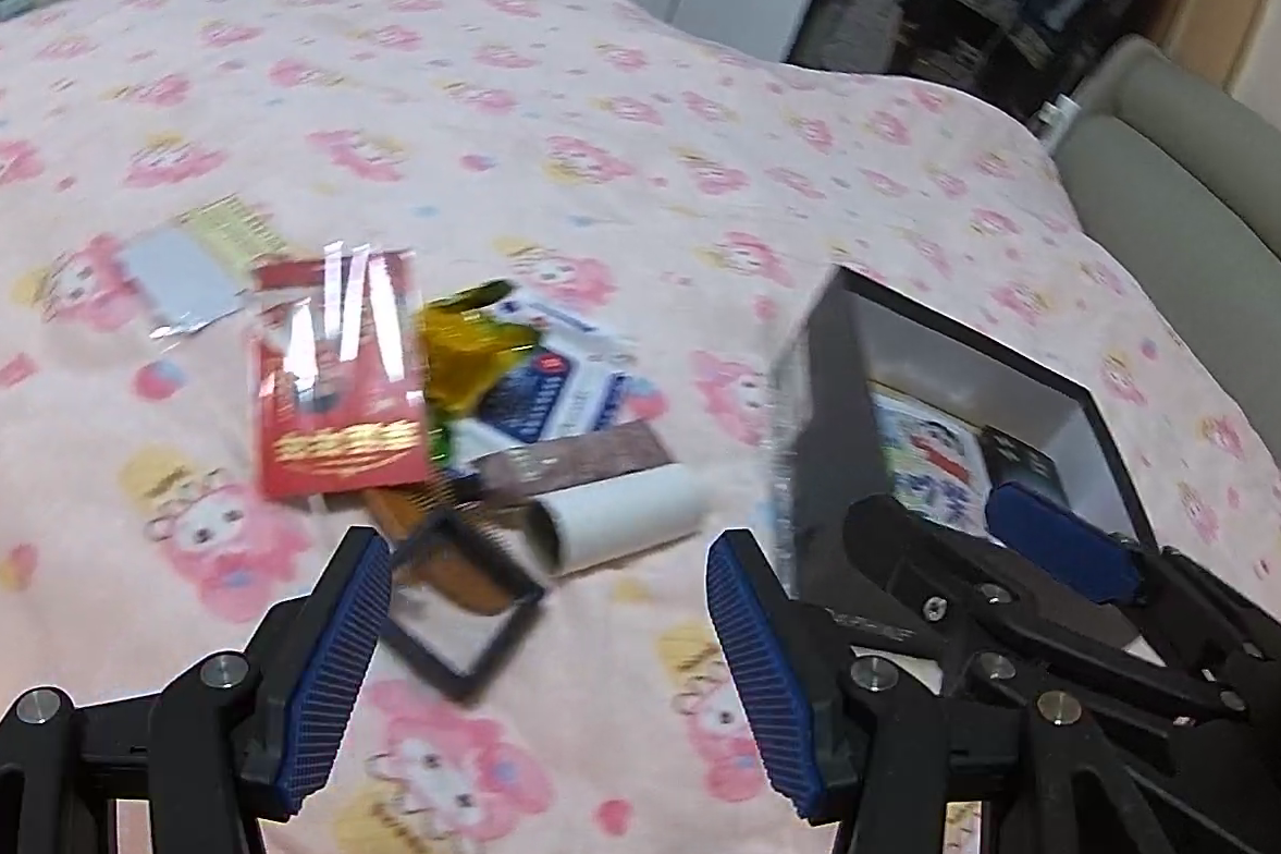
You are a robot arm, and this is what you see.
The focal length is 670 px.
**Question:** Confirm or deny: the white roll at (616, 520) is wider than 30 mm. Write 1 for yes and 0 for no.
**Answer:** 1

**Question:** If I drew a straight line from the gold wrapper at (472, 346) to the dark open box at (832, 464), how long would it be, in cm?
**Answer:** about 21.8 cm

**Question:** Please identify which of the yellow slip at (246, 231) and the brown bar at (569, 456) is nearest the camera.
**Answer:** the brown bar

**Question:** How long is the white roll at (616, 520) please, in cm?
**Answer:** about 10.5 cm

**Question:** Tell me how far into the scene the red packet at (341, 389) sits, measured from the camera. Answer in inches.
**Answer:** about 13.4 in

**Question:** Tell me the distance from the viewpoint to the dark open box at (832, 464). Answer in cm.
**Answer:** about 36.4 cm

